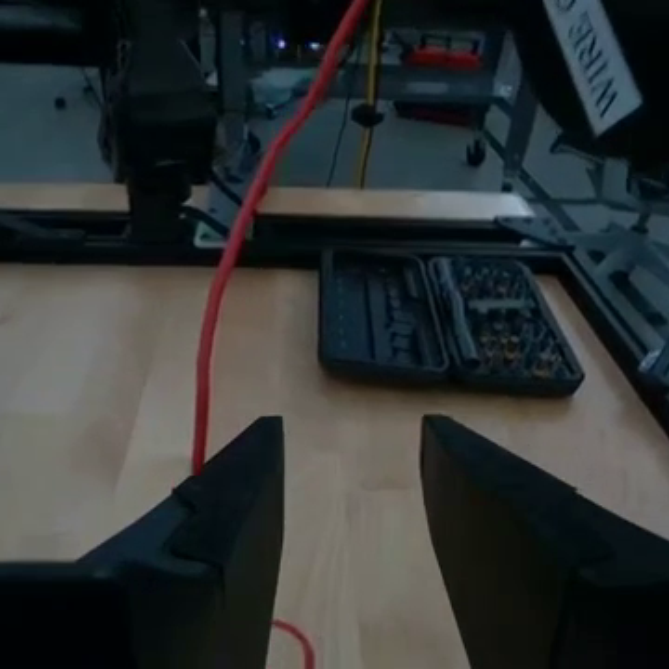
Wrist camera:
Laterally, the dark tool case located at (450, 320) lies away from the gripper tips by 4.1 inches to the right.
Looking down the gripper's axis, the fingertips are behind the dark tool case located at (450, 320) by 12.9 inches.
